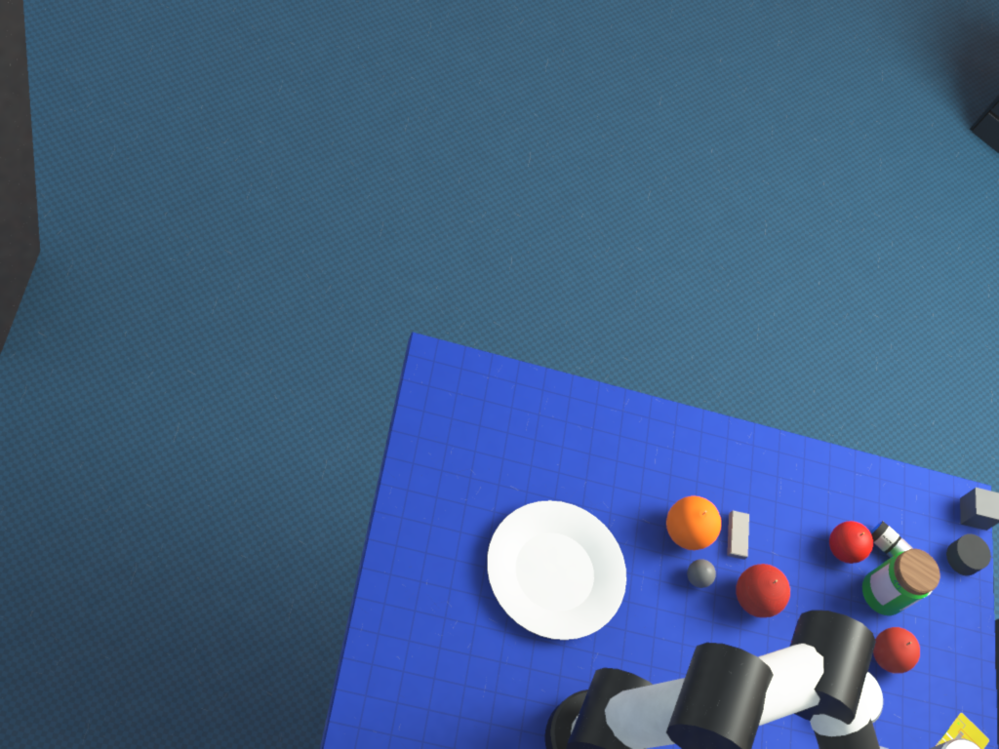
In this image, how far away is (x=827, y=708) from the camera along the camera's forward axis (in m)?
1.585

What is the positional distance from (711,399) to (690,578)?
104.9cm

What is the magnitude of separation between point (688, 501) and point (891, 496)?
36.8 centimetres

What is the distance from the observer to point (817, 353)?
304.7 cm

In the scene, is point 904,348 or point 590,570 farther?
point 904,348

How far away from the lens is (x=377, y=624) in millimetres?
1794

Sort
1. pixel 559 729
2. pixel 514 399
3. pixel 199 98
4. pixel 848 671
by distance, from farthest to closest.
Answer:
pixel 199 98 > pixel 514 399 > pixel 559 729 > pixel 848 671

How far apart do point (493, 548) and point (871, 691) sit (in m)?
0.557

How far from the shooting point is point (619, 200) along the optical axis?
3.099 m

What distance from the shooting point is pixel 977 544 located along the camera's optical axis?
2049 mm

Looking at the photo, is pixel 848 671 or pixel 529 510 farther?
pixel 529 510

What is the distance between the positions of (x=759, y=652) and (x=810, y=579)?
0.145m

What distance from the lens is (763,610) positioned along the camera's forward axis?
189.0 cm

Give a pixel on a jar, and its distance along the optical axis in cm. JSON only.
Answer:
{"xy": [900, 581], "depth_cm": 190.7}

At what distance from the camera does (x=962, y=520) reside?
209.3cm

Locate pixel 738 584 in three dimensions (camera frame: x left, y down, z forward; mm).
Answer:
(-331, 292, 1916)

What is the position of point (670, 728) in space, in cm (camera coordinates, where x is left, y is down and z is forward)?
(-18.7, 38.6, 150.4)

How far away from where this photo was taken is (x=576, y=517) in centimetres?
192.1
